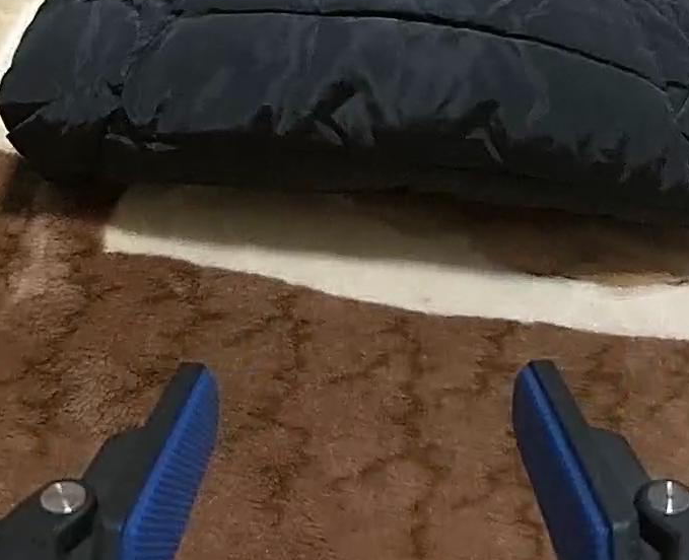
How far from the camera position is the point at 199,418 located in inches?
4.31

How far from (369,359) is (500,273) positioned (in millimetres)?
100

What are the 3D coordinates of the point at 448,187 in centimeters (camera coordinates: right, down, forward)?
(5.6, -5.0, 33.4)

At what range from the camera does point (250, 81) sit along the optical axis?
0.306 m

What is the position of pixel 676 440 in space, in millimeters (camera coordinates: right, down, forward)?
(175, 90, 292)

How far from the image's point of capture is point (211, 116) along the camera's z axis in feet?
0.996

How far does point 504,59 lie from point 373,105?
7.8cm

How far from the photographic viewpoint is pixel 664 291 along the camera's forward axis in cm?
35.9

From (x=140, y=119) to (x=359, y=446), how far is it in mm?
195

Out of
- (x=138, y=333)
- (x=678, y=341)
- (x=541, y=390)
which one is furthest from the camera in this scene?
(x=678, y=341)

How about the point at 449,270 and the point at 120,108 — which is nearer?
the point at 120,108

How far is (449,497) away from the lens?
0.272 meters

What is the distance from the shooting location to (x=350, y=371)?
0.308 m

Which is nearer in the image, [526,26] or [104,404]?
[104,404]

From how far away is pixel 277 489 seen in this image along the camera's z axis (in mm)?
262

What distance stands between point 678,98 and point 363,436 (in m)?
0.275

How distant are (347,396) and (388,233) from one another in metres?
0.110

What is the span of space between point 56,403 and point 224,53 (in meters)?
0.197

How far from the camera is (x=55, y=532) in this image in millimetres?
72

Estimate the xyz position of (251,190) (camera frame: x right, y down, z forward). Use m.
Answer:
(-0.057, -0.054, 0.371)

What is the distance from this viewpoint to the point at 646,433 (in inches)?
11.62

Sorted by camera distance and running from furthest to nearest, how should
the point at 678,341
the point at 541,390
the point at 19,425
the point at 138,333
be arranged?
the point at 678,341, the point at 138,333, the point at 19,425, the point at 541,390
